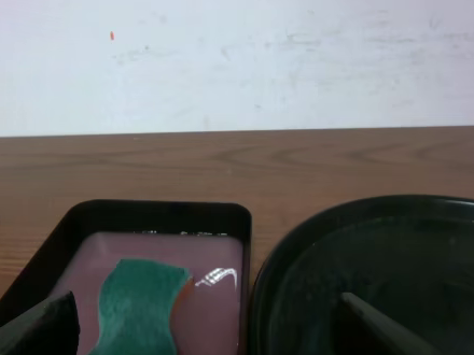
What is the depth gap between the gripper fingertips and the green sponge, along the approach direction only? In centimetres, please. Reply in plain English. Close to 8.9 cm.
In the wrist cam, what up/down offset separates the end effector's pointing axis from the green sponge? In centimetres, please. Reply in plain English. Estimate: 13.2 cm down.
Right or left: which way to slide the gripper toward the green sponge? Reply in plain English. Left, I think.
